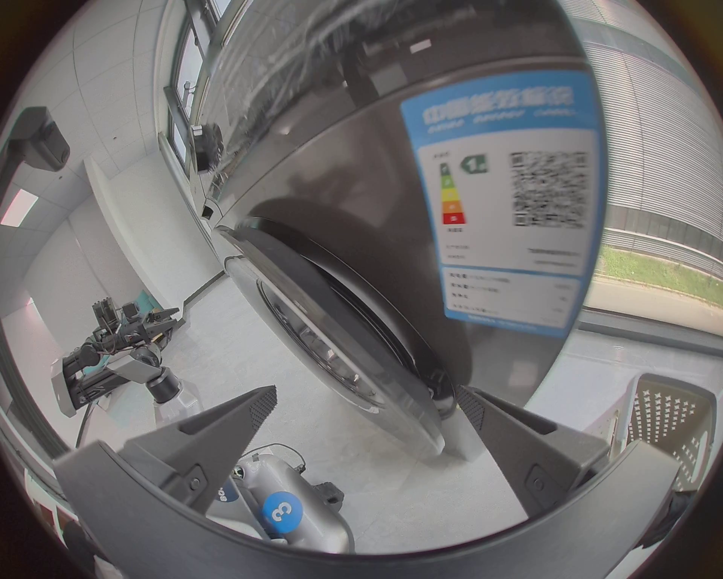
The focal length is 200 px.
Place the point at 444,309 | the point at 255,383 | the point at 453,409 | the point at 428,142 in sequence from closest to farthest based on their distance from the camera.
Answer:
the point at 428,142 < the point at 444,309 < the point at 453,409 < the point at 255,383

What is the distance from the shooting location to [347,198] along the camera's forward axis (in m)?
0.096

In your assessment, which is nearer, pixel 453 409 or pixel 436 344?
pixel 436 344

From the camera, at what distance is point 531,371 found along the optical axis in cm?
9.2

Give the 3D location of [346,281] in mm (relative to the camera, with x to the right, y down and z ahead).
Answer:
(-11, -6, 142)

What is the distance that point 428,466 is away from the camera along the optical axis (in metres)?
0.429

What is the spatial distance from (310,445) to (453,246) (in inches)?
31.83

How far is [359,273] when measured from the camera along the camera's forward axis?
0.437ft

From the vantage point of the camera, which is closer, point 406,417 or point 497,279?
point 497,279

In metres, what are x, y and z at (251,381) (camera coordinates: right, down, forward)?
(-0.616, 0.512, 0.943)

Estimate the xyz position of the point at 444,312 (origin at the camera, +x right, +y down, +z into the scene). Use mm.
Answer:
(48, 13, 108)

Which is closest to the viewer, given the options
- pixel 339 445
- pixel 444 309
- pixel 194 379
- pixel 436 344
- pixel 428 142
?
pixel 428 142

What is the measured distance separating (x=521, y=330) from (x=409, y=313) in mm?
69

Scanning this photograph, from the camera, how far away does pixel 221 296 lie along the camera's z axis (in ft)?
7.788

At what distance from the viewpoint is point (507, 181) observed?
0.165 feet

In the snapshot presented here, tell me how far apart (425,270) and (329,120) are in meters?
0.085

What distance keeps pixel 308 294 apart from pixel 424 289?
67 millimetres

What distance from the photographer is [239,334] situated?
55.10 inches

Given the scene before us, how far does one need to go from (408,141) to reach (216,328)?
2219 mm

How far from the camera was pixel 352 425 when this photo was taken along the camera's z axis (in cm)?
61.3

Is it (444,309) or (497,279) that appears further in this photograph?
(444,309)

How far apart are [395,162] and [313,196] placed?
0.191 ft

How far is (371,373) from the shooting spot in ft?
0.354
